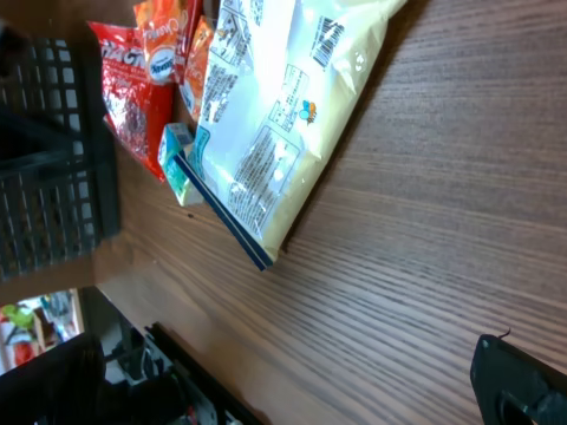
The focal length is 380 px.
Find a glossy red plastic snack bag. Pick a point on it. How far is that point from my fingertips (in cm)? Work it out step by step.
Where the fingertips would meet: at (287, 352), depth ≈ 9.5 cm
Glossy red plastic snack bag: at (138, 99), depth ≈ 40.7 cm
Ahead = object depth - fingertip depth = 40.7 - 9.5 = 31.2 cm
Right of the fingertips ≈ -15.9 cm
Down from the fingertips ≈ -15.4 cm
Straight-line distance = √(ahead² + right² + down²) = √(31.2² + (-15.9)² + (-15.4)²) = 38.3 cm
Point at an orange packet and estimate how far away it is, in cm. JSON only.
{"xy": [193, 86], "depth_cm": 32.3}
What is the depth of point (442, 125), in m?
0.200
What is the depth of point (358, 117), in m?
0.240
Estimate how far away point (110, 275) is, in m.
0.807
